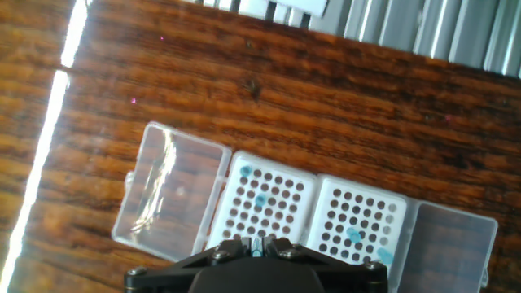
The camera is 405 mm above the work surface.
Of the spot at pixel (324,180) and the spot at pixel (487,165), the spot at pixel (324,180) is higher.
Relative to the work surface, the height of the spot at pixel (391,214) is 57 mm.
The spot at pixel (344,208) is 54 mm above the work surface.
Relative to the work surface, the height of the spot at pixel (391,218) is 57 mm.
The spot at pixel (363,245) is 56 mm above the work surface.
